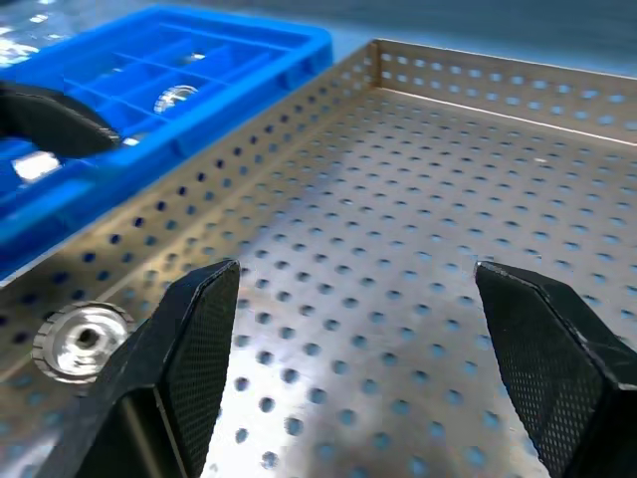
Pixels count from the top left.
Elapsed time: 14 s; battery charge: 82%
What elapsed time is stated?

14 s

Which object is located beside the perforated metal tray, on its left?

A blue compartmented container

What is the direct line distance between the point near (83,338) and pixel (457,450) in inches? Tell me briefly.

It's about 6.6 inches.

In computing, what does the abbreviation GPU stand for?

Graphics processing unit

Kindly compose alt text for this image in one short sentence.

Black gripper fingers are positioned over a perforated metal tray beside a blue divided container.

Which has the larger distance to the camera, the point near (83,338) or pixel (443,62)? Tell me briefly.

Pixel (443,62) lies farther out.

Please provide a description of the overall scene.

A shallow metal tray with a perforated base and sides fills most of the view, and a round metallic part rests near its left side. Beyond the left wall is a bright blue plastic container divided into compartments, some of which hold shiny objects. Two dark gripper fingers extend into the foreground.

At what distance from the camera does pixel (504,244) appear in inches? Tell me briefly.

Around 8.0 inches.

